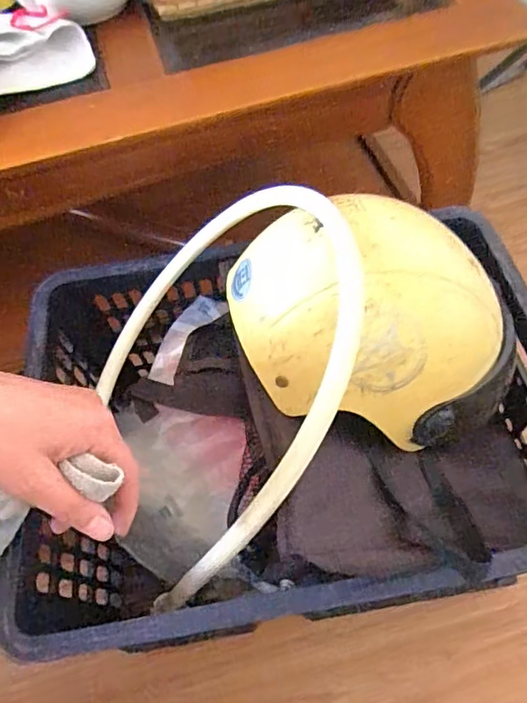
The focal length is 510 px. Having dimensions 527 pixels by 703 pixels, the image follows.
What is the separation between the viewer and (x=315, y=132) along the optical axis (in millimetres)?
550

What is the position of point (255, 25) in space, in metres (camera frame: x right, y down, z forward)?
(-0.010, -0.394, 0.582)

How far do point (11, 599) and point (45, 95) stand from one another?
45.8cm

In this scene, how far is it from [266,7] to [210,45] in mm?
79

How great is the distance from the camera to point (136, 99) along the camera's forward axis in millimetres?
482

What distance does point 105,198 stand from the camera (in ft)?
1.821

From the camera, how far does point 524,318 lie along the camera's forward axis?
486 mm

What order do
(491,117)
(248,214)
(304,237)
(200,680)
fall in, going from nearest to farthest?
(304,237) → (248,214) → (200,680) → (491,117)

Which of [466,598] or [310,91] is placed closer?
[310,91]

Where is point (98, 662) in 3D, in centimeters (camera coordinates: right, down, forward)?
(-18.9, 35.3, 61.9)

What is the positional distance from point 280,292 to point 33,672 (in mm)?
549

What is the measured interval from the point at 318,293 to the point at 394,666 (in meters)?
0.459

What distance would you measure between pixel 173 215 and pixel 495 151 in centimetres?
75.9

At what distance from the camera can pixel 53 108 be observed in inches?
19.10

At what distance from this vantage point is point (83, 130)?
1.510ft

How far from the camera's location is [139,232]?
1.984 ft

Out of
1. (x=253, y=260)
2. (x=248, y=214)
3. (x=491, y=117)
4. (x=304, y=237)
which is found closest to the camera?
(x=304, y=237)

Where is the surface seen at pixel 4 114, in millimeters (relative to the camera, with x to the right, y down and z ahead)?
(-256, -236, 486)

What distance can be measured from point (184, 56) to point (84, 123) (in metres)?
0.196

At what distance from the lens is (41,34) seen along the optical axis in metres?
0.493

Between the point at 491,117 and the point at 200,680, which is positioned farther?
the point at 491,117

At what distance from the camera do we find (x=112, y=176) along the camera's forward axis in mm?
531

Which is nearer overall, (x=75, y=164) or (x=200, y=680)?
(x=75, y=164)
